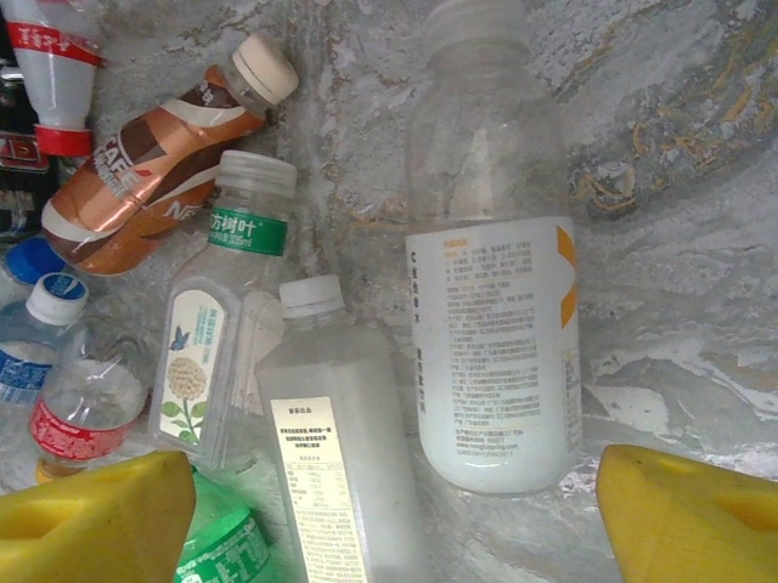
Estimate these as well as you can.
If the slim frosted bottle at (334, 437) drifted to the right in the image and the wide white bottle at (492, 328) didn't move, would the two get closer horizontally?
yes

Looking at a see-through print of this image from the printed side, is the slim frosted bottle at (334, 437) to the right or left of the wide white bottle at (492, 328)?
left

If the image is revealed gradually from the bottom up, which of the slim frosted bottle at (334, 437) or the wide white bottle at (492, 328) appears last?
the wide white bottle

